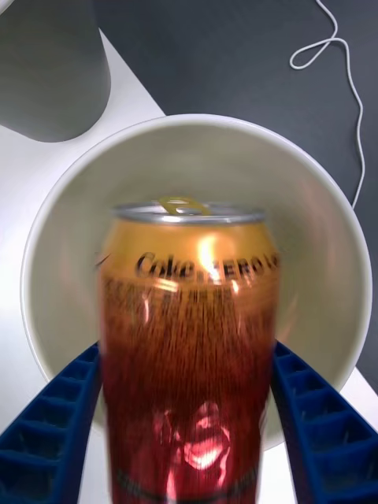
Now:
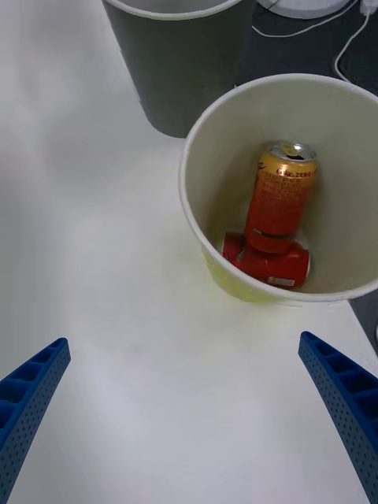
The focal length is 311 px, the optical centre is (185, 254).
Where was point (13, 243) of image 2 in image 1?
out of view
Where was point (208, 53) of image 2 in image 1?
[28, 60]
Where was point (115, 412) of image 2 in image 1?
[96, 463]
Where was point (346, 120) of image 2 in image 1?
[242, 155]
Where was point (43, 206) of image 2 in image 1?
out of view
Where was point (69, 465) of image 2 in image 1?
out of view
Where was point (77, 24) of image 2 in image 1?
out of view
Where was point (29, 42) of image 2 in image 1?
out of view
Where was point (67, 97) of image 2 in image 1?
out of view
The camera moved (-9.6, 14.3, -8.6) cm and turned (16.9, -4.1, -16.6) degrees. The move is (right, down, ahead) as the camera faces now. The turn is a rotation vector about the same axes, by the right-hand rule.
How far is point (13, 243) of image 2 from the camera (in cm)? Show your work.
In image 1: out of view, so can't triangulate
Depth ≈ 50.2 cm
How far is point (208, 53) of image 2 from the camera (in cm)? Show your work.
In image 1: (28, 60)
Lens distortion: small
Corrected for the turn = (28, 60) rotated by (-16.9, 4.1, 16.6) degrees = (113, 146)
Shift in x = 113 − 208 = -95 px
Pixels from centre = 113 − 185 = -72 px
Depth = (focal length × move right − pixels from centre × move ahead) ÷ shift = (311 × (-9.6) − (-72) × (-8.6)) ÷ (-95) = (-2985.6 − 619.2) ÷ (-95) = -3604.8 ÷ (-95) = 37.9 cm
